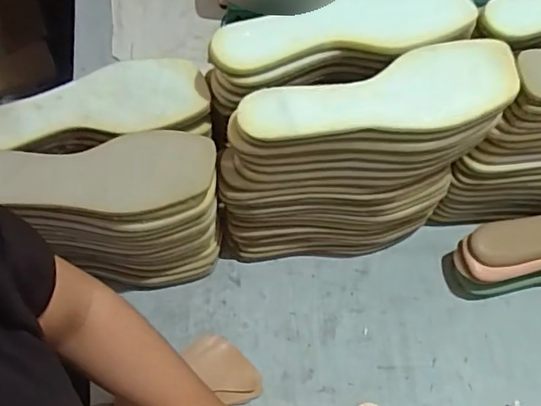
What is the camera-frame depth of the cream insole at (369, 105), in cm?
47.0
